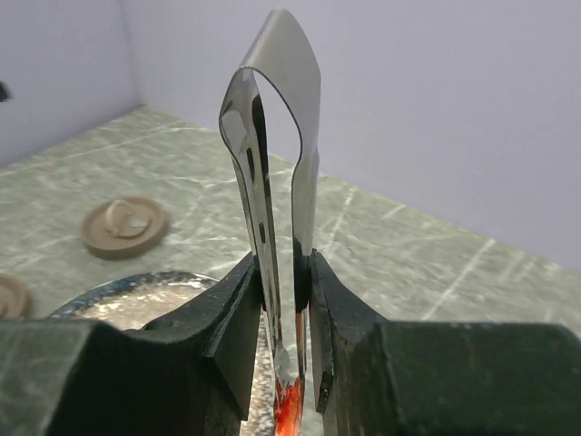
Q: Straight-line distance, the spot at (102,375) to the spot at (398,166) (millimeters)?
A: ~598 millimeters
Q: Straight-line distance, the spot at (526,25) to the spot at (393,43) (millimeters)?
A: ~161 millimeters
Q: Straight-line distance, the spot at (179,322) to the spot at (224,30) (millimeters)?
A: ~667 millimeters
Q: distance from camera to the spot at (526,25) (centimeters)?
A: ~41.5 centimeters
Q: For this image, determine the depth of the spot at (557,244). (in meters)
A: ~0.525 meters
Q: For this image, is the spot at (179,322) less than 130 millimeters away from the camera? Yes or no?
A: yes
